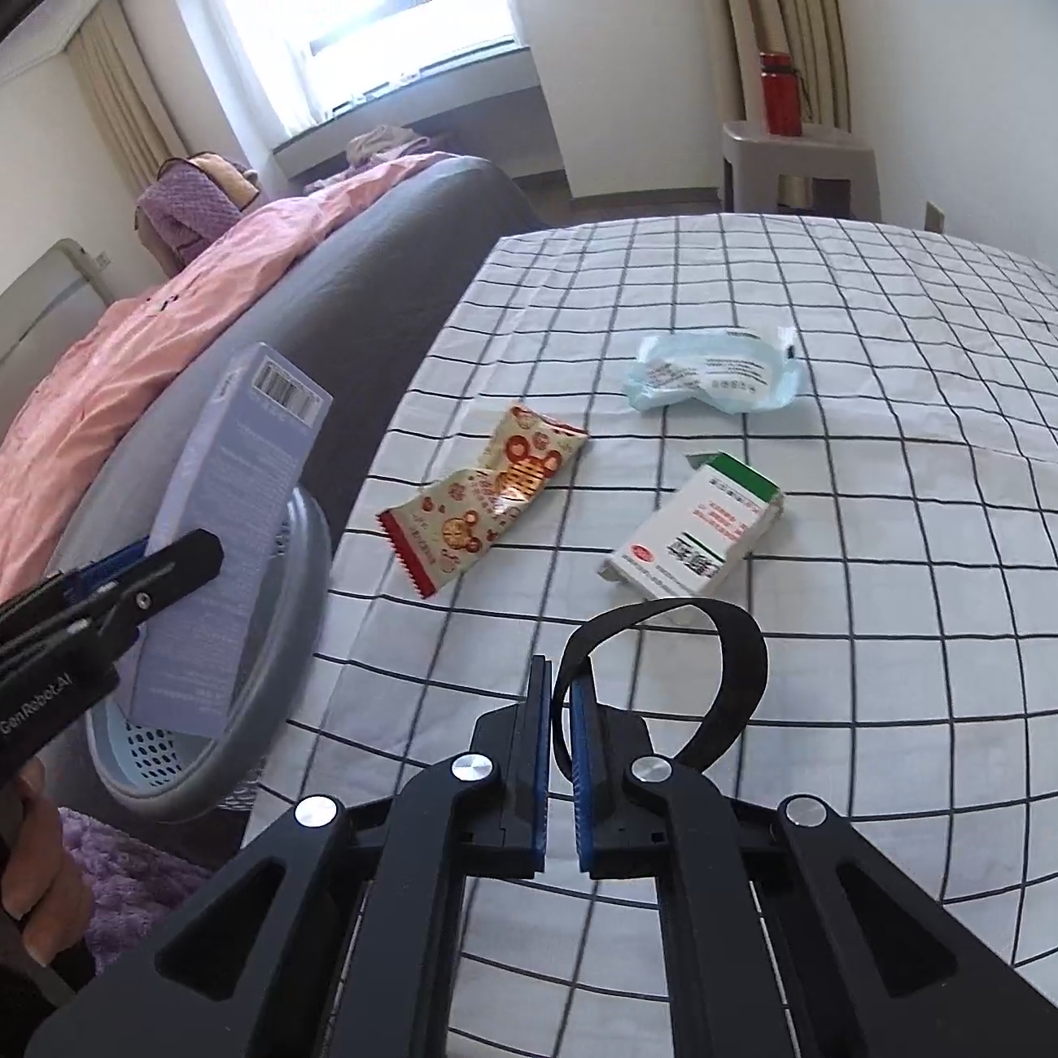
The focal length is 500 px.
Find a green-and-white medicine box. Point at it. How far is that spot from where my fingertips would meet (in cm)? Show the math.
Where the fingertips would meet: pixel (564, 683), depth: about 12.9 cm
Green-and-white medicine box: pixel (698, 530), depth: about 20.1 cm
Ahead = object depth - fingertip depth = 20.1 - 12.9 = 7.2 cm
Right of the fingertips: about 5.6 cm
Down from the fingertips: about -4.3 cm
Distance = sqrt(ahead^2 + right^2 + down^2) = sqrt(7.2^2 + 5.6^2 + (-4.3)^2) = 10.1 cm
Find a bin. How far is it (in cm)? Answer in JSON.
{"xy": [275, 652], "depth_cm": 22.0}
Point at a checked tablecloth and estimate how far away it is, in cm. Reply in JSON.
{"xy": [926, 489], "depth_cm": 21.2}
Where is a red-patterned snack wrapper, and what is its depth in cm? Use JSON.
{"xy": [487, 497], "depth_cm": 25.6}
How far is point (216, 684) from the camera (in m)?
0.15
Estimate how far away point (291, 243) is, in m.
0.59
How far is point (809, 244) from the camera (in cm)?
37.9
